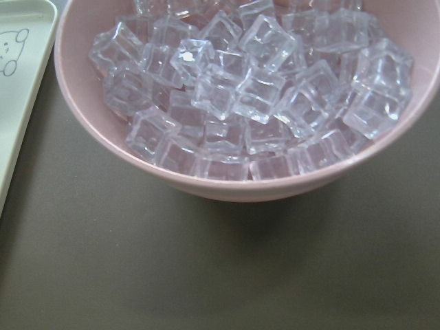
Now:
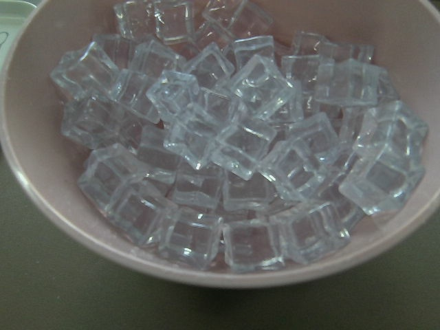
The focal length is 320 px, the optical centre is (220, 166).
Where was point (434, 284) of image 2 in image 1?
[415, 175]
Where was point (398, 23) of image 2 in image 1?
out of view
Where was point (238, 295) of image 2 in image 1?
[254, 204]
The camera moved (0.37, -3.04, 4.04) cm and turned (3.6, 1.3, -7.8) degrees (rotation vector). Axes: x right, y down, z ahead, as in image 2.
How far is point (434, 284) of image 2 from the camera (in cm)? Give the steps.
Same point in image 1: (415, 175)
Lens distortion: small
Without the rotation = (415, 175) rotated by (-3.6, -1.3, 7.8) degrees = (402, 221)
Shift in y = 221 - 284 = -63 px
Pixels from centre = 221 - 166 = 55 px
Depth = (focal length · move down - pixels from centre · move ahead) / shift = (320 · (-3.04) - 55 · 4.04) / (-63) = (-972.8 - 222.2) / (-63) = -1195 / (-63) = 19.0 cm
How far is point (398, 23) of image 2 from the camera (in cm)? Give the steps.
Same point in image 1: out of view, so can't triangulate
Depth ≈ 16.9 cm
